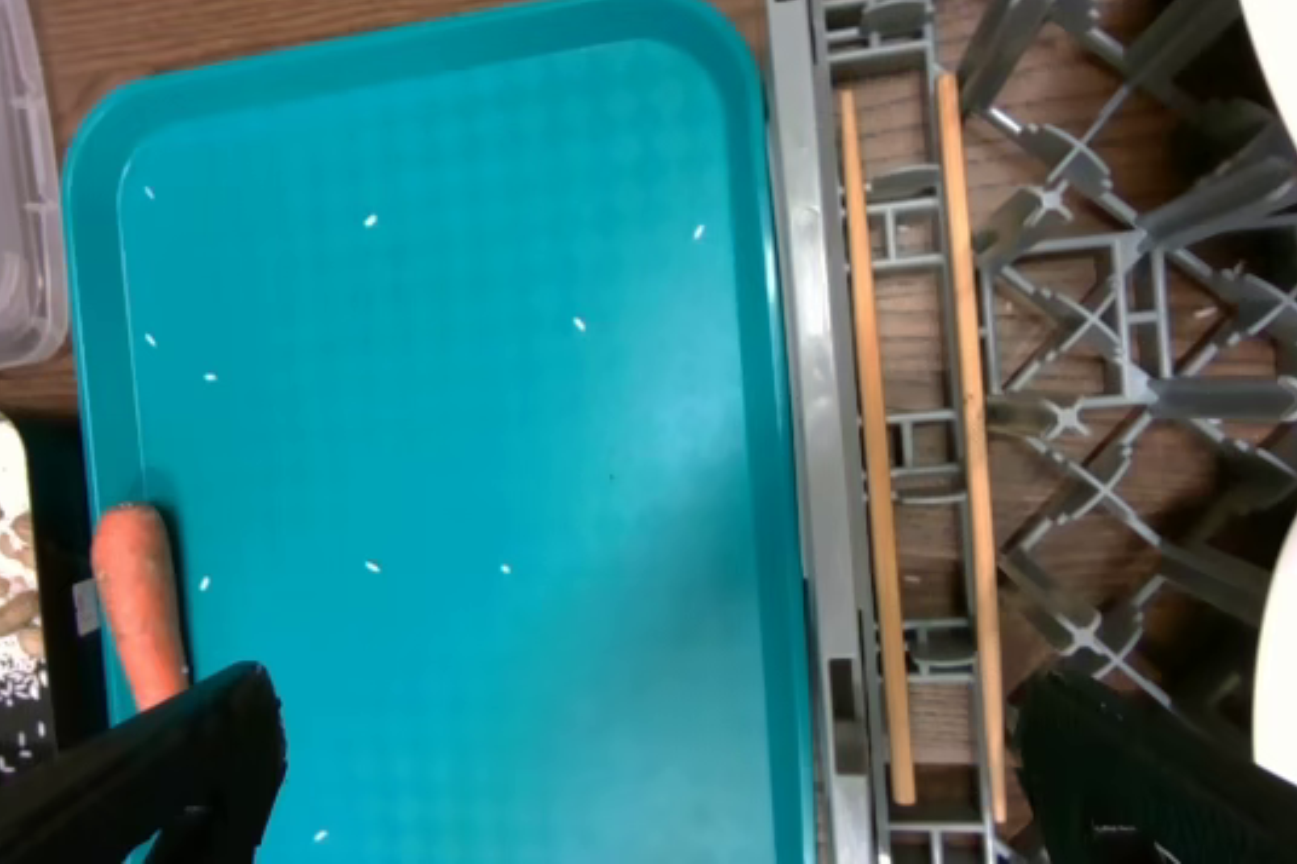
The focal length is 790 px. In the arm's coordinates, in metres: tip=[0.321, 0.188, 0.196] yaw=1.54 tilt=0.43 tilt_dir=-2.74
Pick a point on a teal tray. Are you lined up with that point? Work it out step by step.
Teal tray: pixel (429, 298)
Where the gripper would land: (755, 497)
Offset right in the image ≈ -0.130 m
Offset up in the image ≈ 0.075 m
Image right, in the arm's axes = (cos(yaw), sin(yaw)) = (cos(1.54), sin(1.54)) = (0.031, 1.000)
Image up, in the arm's axes = (-sin(yaw), cos(yaw)) = (-1.000, 0.031)
Move = offset right × image right + offset up × image up = -0.130 × (0.031, 1.000) + 0.075 × (-1.000, 0.031) = (-0.079, -0.128) m
Target = tip + move = (0.321, 0.188) + (-0.079, -0.128) = (0.242, 0.060) m
Distance to move = √((-0.079)² + (-0.128)²) = 0.150 m
Lined up (within 0.02 m)? 0.150 ≥ 0.02, so no
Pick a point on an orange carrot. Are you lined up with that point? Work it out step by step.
Orange carrot: pixel (134, 565)
Where the gripper would land: (755, 497)
Offset right in the image ≈ -0.254 m
Offset up in the image ≈ -0.035 m
Image right, in the arm's axes = (cos(yaw), sin(yaw)) = (cos(1.54), sin(1.54)) = (0.031, 1.000)
Image up, in the arm's axes = (-sin(yaw), cos(yaw)) = (-1.000, 0.031)
Move = offset right × image right + offset up × image up = -0.254 × (0.031, 1.000) + (-0.035) × (-1.000, 0.031) = (0.027, -0.255) m
Target = tip + move = (0.321, 0.188) + (0.027, -0.255) = (0.348, -0.067) m
Distance to move = √(0.027² + (-0.255)²) = 0.256 m
Lined up (within 0.02 m)? 0.256 ≥ 0.02, so no
